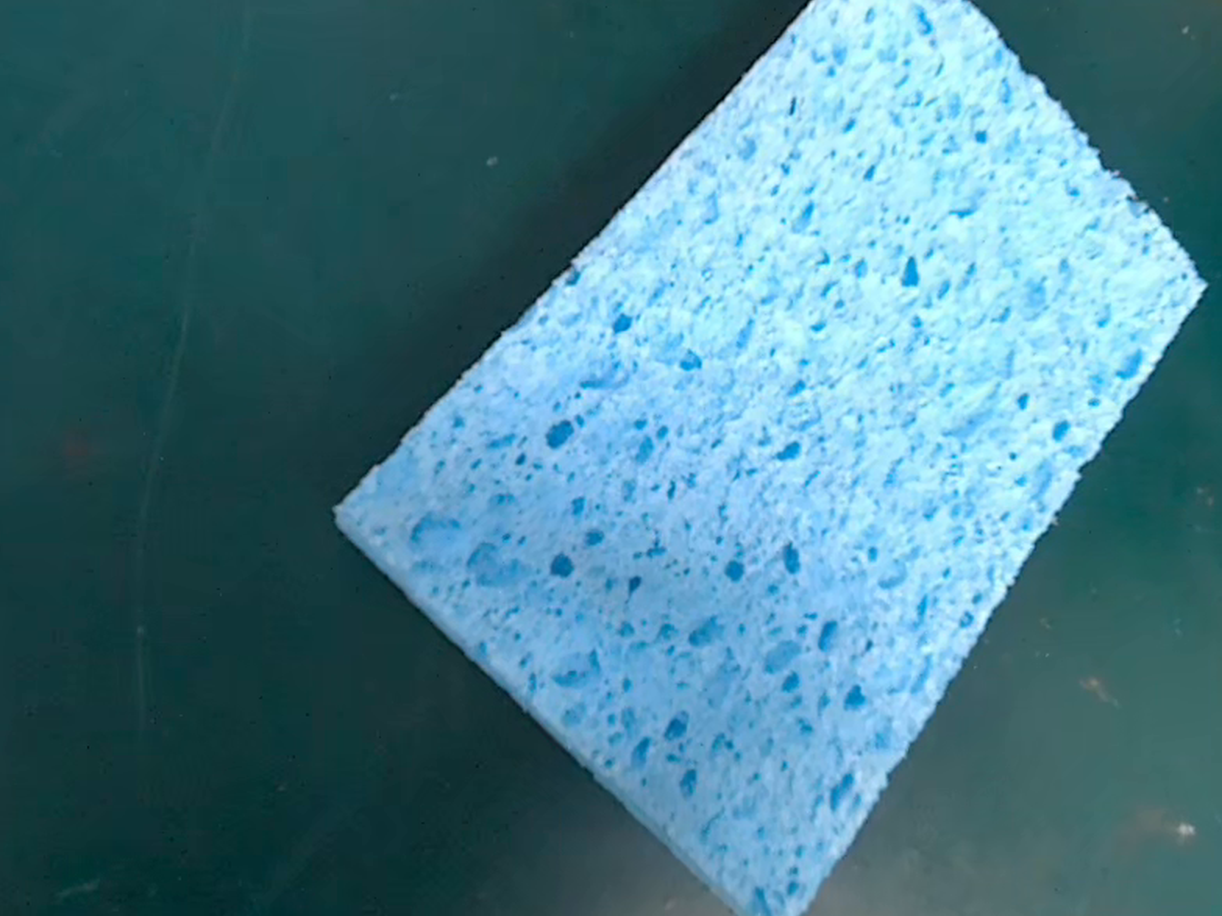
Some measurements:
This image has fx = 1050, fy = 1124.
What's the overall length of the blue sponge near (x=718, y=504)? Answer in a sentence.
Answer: The longest measurement of the blue sponge near (x=718, y=504) is around 11.7 cm.
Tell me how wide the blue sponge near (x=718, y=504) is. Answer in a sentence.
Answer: Side to side, the width of the blue sponge near (x=718, y=504) is about 7.4 cm.
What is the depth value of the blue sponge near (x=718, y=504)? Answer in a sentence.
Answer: The distance from the camera to the blue sponge near (x=718, y=504) is 13.8 cm.
